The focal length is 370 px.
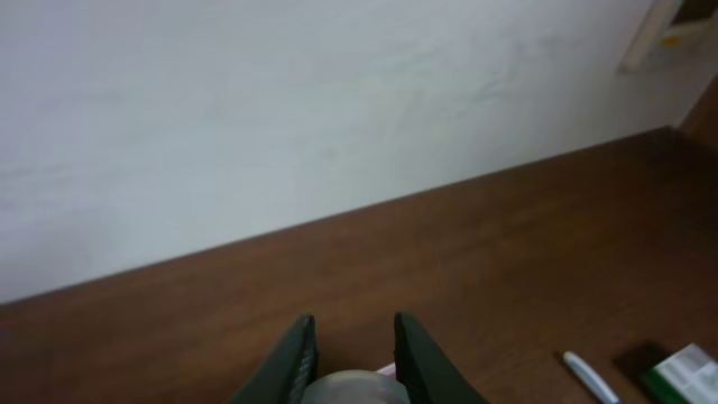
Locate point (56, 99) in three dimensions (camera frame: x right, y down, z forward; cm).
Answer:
(-23.1, -7.8, 27.5)

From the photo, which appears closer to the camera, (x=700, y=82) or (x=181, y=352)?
(x=181, y=352)

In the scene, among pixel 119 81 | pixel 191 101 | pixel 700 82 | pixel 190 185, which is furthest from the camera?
pixel 700 82

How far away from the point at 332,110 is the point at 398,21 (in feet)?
0.341

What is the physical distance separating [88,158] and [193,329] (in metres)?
0.183

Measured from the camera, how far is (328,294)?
1.278 ft

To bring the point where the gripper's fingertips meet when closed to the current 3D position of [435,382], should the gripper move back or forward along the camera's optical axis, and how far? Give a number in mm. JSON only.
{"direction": "back", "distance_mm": 36}

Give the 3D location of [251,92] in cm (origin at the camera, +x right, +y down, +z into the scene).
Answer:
(-9.8, -9.9, 32.9)

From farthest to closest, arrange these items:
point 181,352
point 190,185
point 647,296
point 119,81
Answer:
point 647,296 → point 190,185 → point 181,352 → point 119,81

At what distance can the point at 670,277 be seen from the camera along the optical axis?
0.415m

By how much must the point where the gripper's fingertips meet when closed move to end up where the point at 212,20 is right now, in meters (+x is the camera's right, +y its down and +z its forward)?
(-0.113, -0.174, 0.185)

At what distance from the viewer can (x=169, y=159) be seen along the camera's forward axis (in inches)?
13.47

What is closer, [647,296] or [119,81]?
[119,81]

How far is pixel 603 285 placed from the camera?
405 millimetres

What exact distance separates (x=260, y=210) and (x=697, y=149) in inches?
28.11

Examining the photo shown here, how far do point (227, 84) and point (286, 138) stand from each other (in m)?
0.080

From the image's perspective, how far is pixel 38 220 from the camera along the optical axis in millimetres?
333

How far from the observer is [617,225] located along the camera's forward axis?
1.559ft

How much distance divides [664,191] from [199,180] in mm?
629

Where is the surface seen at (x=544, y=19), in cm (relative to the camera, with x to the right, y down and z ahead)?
(20.3, -20.1, 39.8)

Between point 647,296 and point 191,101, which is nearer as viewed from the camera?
point 191,101

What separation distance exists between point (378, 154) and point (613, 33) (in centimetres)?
33.2

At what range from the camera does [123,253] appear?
0.391 m

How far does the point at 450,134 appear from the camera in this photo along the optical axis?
1.510 feet

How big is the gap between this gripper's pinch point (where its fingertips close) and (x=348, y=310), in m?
0.291

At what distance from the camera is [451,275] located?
1.348ft

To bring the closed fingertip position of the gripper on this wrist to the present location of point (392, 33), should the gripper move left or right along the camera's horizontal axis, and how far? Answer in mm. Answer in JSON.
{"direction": "right", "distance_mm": 31}
